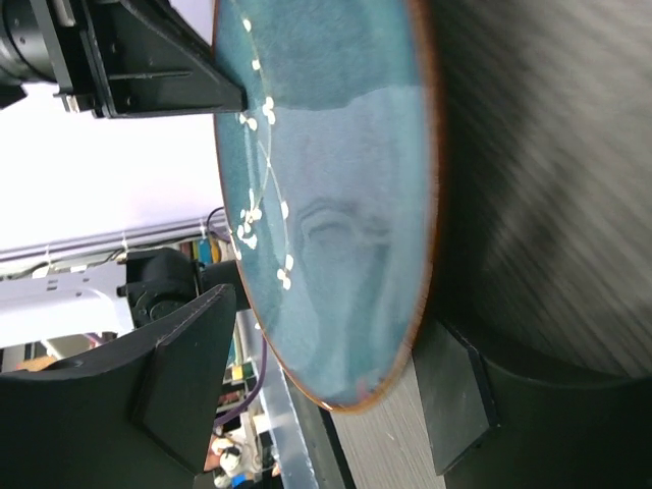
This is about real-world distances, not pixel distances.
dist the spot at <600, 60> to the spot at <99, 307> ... 0.43 meters
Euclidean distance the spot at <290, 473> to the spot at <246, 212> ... 0.55 meters
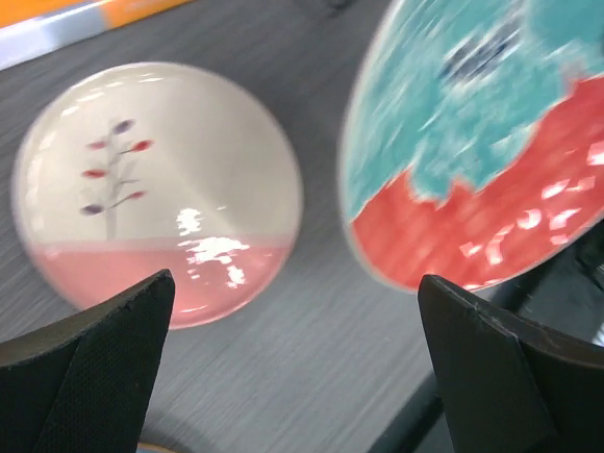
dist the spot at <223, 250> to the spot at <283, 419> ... 0.15 meters
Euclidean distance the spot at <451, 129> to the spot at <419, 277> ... 0.08 meters
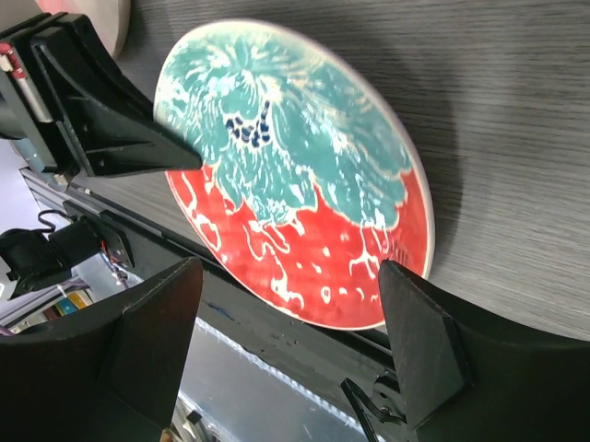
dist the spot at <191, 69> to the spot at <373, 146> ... 0.13 meters
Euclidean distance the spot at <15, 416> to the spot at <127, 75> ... 0.33 meters
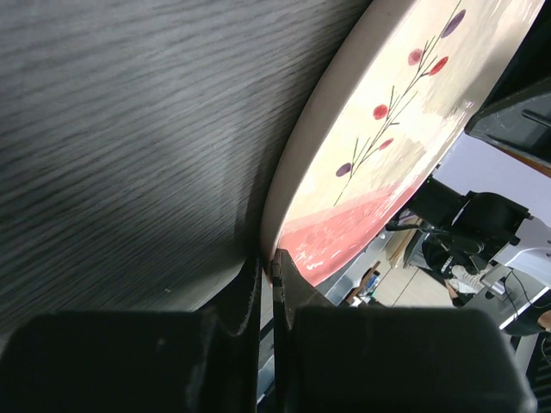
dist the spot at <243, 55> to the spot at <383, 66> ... 0.07 meters
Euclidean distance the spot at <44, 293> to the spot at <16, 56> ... 0.05 meters
